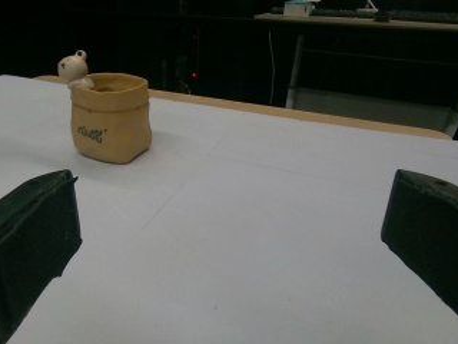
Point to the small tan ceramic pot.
column 110, row 118
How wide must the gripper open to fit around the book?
not in the image
